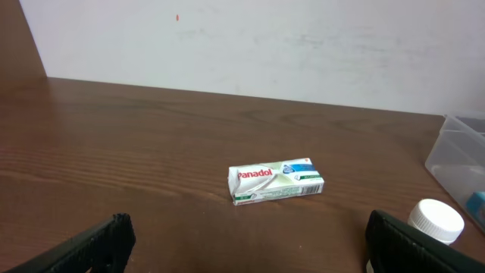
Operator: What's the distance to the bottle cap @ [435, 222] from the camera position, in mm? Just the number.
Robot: 173
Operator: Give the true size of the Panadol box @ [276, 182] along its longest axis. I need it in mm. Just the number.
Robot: 125
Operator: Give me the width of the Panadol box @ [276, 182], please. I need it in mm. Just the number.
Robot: 50
